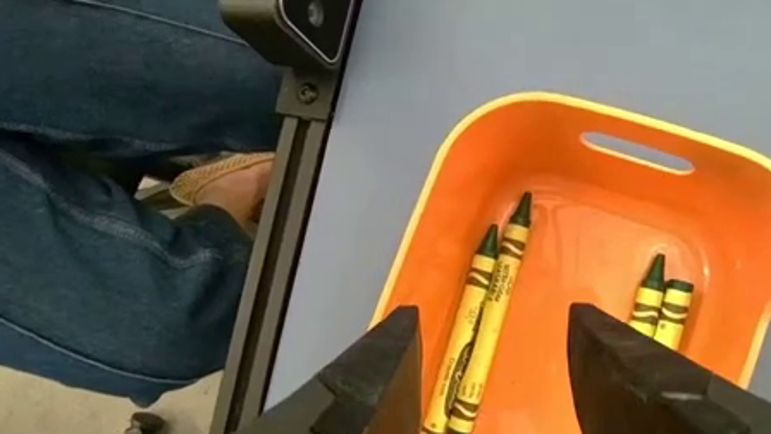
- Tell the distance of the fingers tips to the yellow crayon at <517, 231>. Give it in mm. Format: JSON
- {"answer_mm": 97}
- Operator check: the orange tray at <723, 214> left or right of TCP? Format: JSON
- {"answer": "right"}
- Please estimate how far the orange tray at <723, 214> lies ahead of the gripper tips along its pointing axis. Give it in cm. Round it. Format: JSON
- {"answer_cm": 7}
